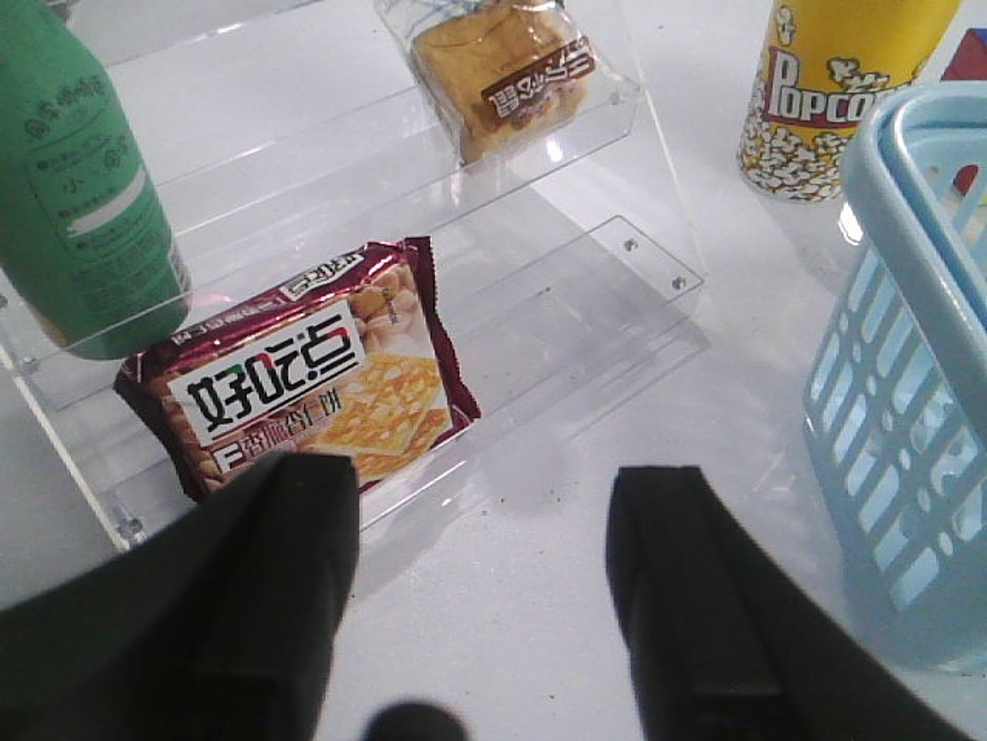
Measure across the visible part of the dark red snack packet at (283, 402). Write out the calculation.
Physical size ≈ 13.6 cm
Edge pixels: (171, 456), (442, 327)
Size in the image = √((442 - 171)² + (456 - 327)²) = 300 px
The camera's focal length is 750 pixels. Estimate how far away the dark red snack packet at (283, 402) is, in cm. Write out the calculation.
Depth = focal length × physical size / size in the image = 750 × 13.6 / 300 = 34.0 cm
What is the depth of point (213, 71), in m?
0.670
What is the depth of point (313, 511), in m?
0.101
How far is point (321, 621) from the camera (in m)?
0.091
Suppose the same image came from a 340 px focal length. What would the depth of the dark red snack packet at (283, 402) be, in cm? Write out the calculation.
Depth = focal length × physical size / size in the image = 340 × 13.6 / 300 = 15.4 cm
